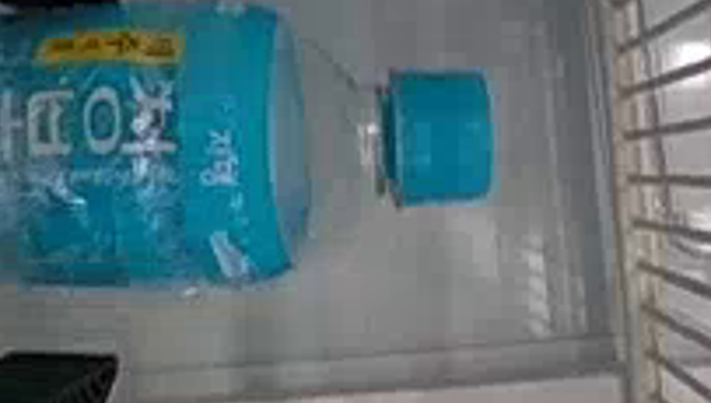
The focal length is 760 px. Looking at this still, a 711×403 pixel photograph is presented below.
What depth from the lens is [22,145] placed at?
0.137 meters

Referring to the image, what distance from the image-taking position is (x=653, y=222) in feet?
0.854

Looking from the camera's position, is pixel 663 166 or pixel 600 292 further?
pixel 600 292

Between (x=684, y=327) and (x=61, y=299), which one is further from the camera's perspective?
(x=61, y=299)

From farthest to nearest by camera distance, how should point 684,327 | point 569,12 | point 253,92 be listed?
point 569,12 > point 684,327 > point 253,92

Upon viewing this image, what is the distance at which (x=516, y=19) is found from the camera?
307 millimetres

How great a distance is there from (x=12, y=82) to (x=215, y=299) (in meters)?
0.198

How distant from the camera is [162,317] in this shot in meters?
0.328

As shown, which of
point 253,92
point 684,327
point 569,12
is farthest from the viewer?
point 569,12

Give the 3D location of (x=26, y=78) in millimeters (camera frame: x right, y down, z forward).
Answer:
(-59, -22, 138)

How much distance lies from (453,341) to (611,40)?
0.454ft

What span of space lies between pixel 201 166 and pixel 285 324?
20.0 centimetres

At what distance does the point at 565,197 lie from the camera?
31.3cm

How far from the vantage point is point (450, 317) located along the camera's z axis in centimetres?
32.0

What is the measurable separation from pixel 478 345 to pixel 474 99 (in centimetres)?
19.2

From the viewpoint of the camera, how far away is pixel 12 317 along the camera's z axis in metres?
0.330

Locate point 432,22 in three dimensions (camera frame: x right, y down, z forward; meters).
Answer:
(0.032, -0.073, 0.309)

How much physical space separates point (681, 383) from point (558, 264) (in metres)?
0.069

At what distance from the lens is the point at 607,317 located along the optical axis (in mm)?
316

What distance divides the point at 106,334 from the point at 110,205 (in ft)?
0.694

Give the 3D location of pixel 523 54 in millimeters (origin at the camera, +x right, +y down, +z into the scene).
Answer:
(69, -61, 309)

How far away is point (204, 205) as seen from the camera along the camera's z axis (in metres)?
0.136

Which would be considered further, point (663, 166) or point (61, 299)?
point (61, 299)
